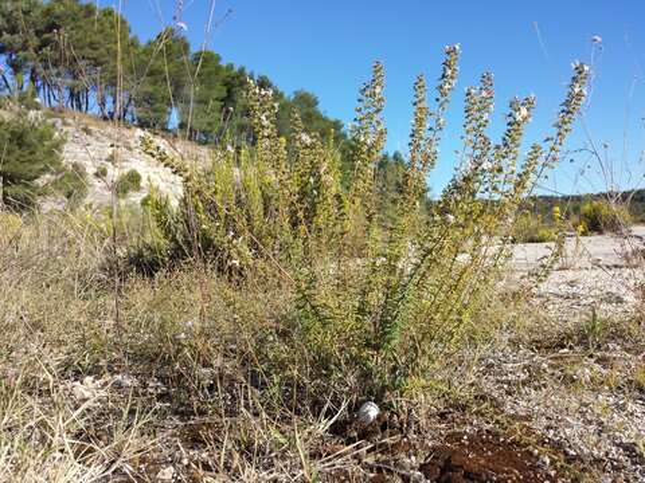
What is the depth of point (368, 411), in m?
1.594
